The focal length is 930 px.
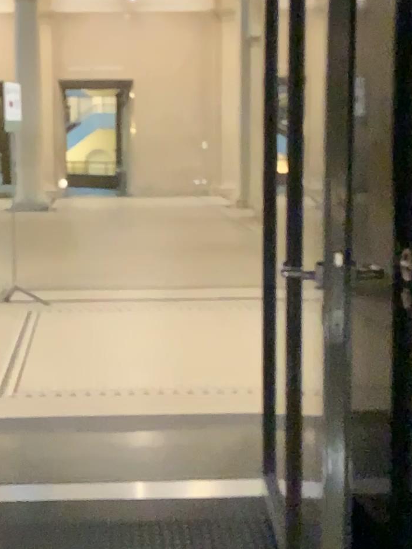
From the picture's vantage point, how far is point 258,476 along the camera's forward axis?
3.62 m

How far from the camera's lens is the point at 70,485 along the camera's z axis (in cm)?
369

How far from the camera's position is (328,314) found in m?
2.18

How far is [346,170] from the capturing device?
7.12 ft

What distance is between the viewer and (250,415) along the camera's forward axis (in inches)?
181

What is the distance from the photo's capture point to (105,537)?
3.26 metres

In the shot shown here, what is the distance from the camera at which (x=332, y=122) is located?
211cm

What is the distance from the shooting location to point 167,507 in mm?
3495
